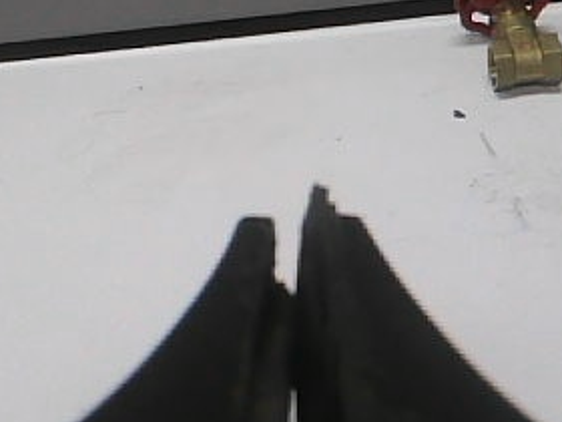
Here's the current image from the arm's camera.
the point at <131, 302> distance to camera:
39.0 centimetres
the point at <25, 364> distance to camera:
36.9 centimetres
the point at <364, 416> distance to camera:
7.9 centimetres
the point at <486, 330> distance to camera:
35.6 centimetres
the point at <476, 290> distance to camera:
37.3 centimetres
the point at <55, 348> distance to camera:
37.5 centimetres
